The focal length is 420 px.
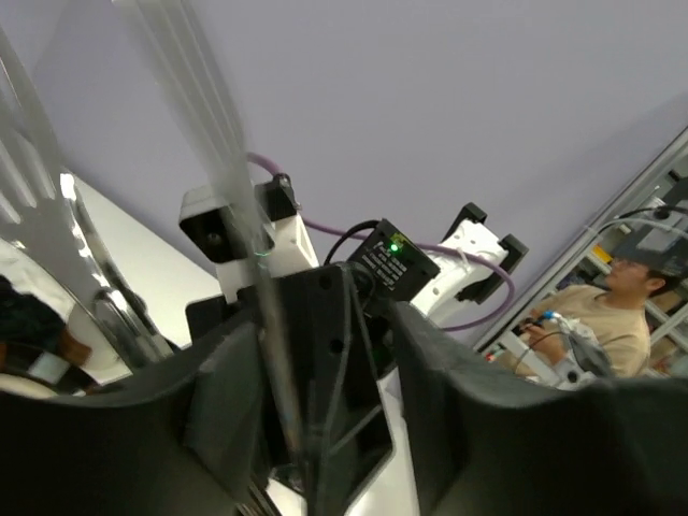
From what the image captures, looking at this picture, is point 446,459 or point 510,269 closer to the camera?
point 446,459

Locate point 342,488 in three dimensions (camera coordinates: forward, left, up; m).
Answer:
(0.168, 0.002, -0.091)

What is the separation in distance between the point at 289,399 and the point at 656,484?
0.557 ft

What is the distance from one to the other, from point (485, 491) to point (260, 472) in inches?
6.10

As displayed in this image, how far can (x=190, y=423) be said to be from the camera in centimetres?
7.3

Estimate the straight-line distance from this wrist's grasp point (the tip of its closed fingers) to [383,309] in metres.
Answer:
0.158

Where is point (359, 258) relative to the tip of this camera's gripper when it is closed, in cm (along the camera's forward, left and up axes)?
(15.3, -1.5, 2.0)

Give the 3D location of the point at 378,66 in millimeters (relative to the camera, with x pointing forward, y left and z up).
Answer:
(761, -58, 360)

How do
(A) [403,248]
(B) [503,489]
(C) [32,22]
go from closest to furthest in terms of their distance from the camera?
(B) [503,489], (A) [403,248], (C) [32,22]

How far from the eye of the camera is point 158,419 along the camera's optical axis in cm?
6.1

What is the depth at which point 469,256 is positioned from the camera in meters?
0.471

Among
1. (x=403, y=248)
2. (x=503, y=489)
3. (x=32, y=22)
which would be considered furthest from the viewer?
(x=32, y=22)

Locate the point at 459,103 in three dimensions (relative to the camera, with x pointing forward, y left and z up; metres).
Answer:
(0.774, -0.208, 0.296)

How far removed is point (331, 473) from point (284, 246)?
126 mm

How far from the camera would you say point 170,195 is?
84.8cm

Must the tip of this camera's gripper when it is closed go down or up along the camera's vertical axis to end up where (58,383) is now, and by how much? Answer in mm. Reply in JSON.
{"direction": "down", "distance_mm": 109}

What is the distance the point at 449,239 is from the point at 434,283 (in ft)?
0.260

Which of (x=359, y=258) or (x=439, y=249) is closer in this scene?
(x=359, y=258)

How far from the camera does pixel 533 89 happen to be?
76.0cm

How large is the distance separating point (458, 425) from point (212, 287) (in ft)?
2.709

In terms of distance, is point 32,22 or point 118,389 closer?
point 118,389

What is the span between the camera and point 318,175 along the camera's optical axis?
0.825 metres

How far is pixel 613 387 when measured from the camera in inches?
1.31

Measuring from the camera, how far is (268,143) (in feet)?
2.662

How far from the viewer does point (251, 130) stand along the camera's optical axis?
0.807m

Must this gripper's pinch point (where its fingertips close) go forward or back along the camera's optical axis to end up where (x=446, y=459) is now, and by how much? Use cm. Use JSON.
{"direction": "back", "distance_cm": 7.9}

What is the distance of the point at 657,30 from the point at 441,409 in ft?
3.068
